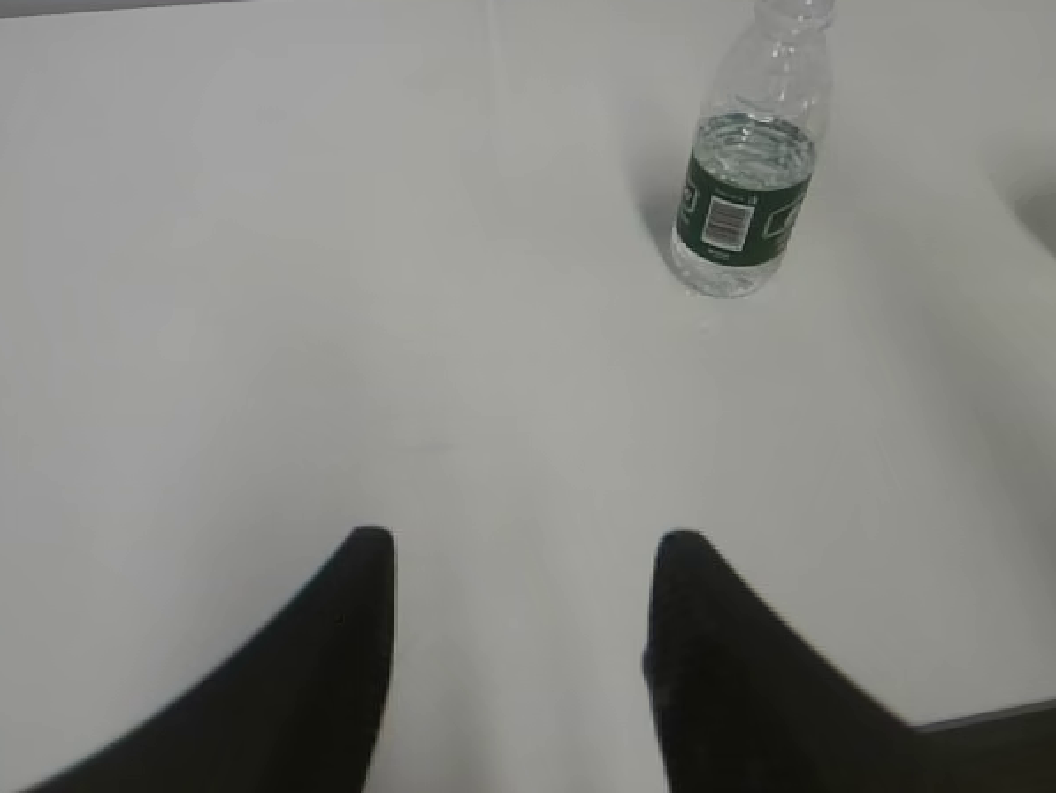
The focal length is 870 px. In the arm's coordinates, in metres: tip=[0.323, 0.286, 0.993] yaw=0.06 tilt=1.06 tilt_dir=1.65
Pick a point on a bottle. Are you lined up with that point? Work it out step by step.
Bottle: pixel (765, 117)
Spot straight below the gripper: below the image
Error right in the image: about 0.100 m
Error up in the image: about 0.263 m
Image right, in the arm's axes = (cos(yaw), sin(yaw)) = (cos(0.06), sin(0.06)) = (0.998, 0.060)
Image up, in the arm's axes = (-sin(yaw), cos(yaw)) = (-0.060, 0.998)
Move = error right * image right + error up * image up = 0.100 * (0.998, 0.060) + 0.263 * (-0.060, 0.998) = (0.084, 0.268) m
New position = tip + move = (0.323, 0.286) + (0.084, 0.268) = (0.407, 0.554) m
Distance to move = sqrt(0.084^2 + 0.268^2) = 0.281 m
Lined up (within 0.02 m)? 0.281 >= 0.02, so no
